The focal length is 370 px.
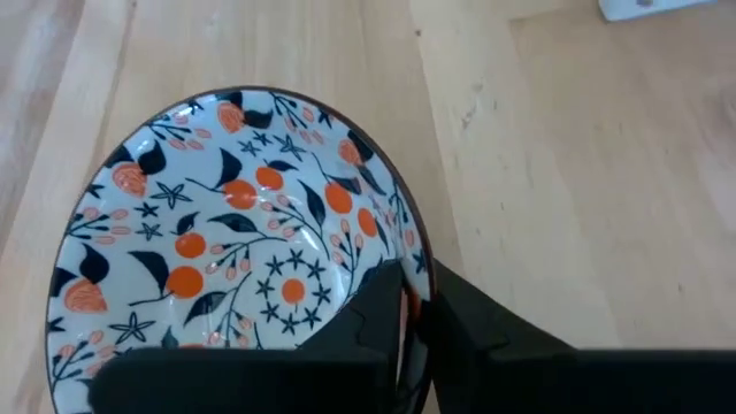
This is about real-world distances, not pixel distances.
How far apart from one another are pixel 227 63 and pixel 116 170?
122 mm

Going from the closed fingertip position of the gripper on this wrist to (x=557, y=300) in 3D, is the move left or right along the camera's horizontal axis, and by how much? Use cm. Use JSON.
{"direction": "right", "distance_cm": 5.8}

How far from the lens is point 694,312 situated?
0.13 m

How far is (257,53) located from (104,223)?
13.6 cm

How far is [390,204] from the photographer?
101 millimetres

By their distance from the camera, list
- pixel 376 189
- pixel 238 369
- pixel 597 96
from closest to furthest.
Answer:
pixel 238 369 → pixel 376 189 → pixel 597 96

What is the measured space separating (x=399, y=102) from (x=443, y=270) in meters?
0.11

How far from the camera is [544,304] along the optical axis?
0.14 metres

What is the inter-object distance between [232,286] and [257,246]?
0.060ft

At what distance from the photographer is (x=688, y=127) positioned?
0.502ft

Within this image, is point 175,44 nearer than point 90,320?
No

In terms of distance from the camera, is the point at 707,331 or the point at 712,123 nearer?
the point at 707,331

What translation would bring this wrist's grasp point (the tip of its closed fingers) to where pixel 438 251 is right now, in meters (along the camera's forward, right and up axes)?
(0.043, 0.017, 0.001)

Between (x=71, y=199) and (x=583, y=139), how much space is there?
259mm

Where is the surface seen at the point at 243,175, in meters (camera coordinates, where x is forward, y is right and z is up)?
(0.137, -0.047, 0.012)

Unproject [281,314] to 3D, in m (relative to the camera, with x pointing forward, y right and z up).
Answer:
(0.142, -0.034, -0.041)

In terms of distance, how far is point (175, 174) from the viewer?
0.433 feet

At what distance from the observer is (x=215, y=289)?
146 mm

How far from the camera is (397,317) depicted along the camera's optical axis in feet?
0.23

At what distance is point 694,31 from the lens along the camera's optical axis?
170 mm

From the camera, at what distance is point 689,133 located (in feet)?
0.50

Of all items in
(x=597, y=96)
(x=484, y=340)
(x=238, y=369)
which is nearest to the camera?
(x=238, y=369)

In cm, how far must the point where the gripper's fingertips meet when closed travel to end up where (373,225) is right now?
2.0

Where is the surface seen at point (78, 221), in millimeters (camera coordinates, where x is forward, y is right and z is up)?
(122, -96, -4)

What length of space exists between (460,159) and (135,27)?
0.796 feet

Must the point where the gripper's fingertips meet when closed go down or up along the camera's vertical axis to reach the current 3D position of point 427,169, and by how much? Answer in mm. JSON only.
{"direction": "up", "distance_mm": 36}

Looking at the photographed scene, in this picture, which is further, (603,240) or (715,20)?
(715,20)
